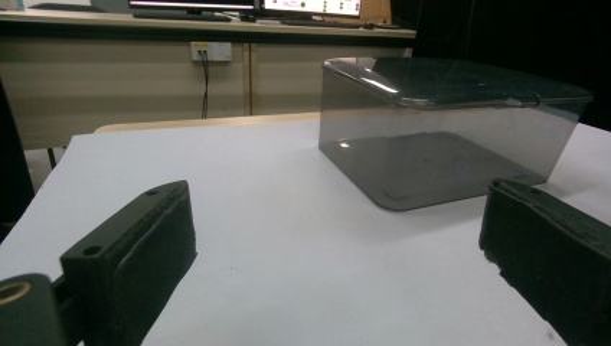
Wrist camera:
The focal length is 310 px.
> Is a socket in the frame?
Yes
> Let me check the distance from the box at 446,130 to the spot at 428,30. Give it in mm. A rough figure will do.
1314 mm
